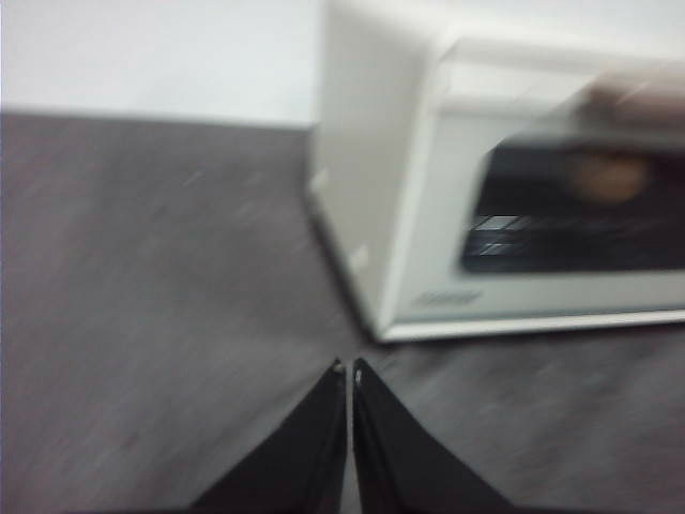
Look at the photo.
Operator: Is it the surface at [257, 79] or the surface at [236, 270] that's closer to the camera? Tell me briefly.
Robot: The surface at [236, 270].
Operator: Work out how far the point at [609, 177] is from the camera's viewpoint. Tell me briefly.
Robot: Roughly 26.6 centimetres.
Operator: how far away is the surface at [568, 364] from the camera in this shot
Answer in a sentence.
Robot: I'd say 34.4 centimetres.
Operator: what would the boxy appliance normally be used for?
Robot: it looks like a toaster oven, which is normally used for toasting, baking or heating food.
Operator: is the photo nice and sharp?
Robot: no, it's pretty blurry, especially over on the right side.
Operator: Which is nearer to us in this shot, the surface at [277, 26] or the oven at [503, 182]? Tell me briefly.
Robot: The oven at [503, 182], I think.
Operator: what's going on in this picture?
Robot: a cream-white, oven-like box with a dark opening sits on a dark grey surface, with black gripper fingers poking in at the bottom.
